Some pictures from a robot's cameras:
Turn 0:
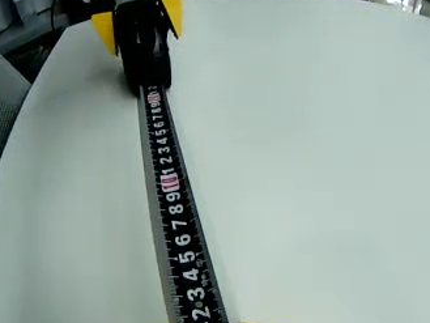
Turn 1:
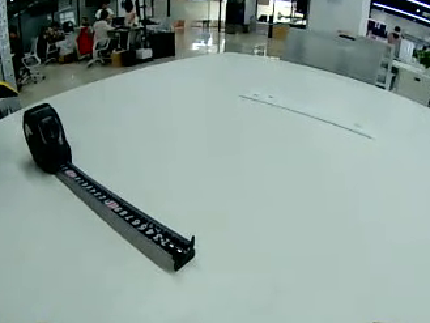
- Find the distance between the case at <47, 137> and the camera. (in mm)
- 318 millimeters
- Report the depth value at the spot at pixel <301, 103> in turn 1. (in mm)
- 593 millimeters
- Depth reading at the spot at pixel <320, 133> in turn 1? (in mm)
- 456 millimeters
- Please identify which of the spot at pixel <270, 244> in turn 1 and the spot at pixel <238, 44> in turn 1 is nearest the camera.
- the spot at pixel <270, 244> in turn 1
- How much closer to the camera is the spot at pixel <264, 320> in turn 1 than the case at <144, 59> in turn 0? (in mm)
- 61 millimeters
